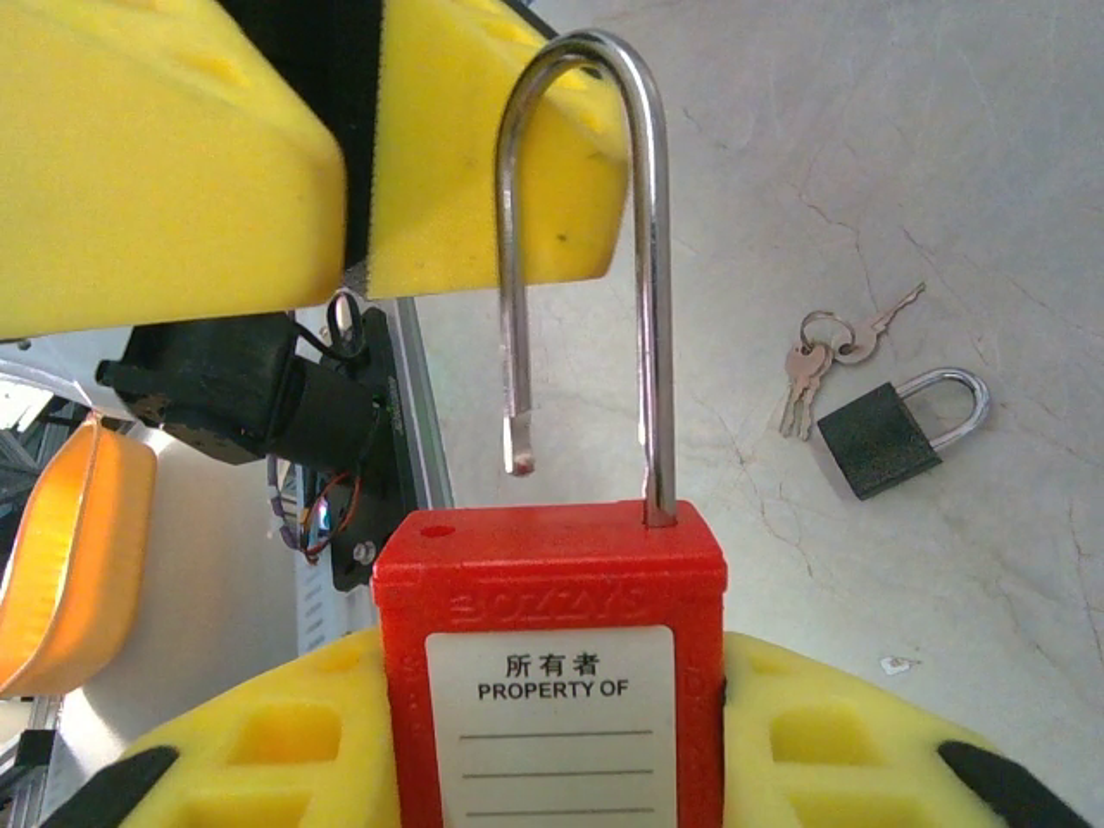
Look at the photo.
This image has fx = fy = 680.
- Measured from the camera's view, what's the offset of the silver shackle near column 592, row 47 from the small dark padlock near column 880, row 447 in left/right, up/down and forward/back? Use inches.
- 4in left, 2in up and 6in back.
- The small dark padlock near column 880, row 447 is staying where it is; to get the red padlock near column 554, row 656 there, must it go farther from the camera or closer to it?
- Farther.
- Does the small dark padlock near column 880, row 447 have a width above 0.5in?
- Yes.
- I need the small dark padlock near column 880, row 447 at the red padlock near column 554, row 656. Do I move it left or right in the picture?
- Left.
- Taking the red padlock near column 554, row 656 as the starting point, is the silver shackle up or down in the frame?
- Up.
